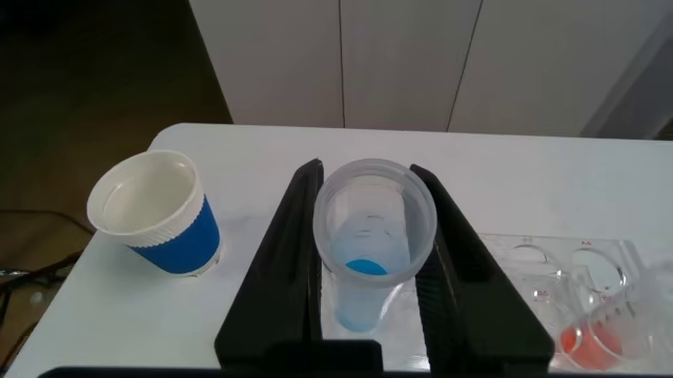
The blue-banded white cup is at a depth of twenty-five centimetres.
The true width of the blue-banded white cup is ten centimetres.
